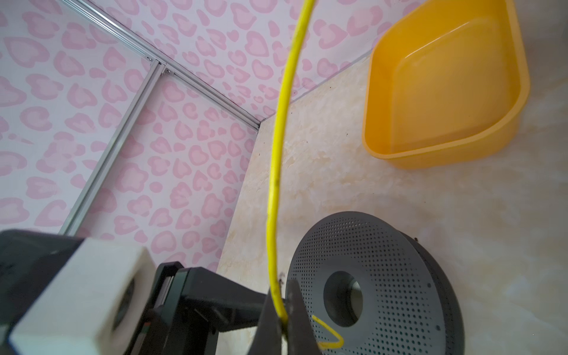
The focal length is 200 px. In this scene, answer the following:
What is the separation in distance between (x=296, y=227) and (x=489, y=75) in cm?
37.4

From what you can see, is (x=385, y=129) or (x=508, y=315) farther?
(x=385, y=129)

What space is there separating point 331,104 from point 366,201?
0.889 ft

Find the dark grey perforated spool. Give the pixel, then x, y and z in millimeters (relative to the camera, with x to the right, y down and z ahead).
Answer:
(384,277), at (107, 97, 210)

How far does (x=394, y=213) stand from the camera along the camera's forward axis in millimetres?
290

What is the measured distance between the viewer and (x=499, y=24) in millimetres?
260

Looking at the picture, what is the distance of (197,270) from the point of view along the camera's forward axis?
0.447 feet

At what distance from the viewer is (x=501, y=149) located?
225 mm

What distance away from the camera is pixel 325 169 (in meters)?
0.432

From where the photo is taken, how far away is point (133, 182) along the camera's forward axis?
617 mm

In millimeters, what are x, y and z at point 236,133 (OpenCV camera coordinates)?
(-196, -178, 846)

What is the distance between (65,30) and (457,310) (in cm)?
100.2

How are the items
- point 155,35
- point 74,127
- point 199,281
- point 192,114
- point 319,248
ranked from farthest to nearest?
point 192,114, point 155,35, point 74,127, point 319,248, point 199,281

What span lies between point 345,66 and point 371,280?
513 millimetres

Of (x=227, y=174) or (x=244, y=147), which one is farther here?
(x=244, y=147)

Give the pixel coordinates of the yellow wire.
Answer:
(278, 160)

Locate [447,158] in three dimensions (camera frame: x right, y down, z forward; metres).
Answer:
(0.197, -0.022, 0.237)

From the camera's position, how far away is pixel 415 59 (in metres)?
0.351

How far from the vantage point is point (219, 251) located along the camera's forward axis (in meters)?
0.757
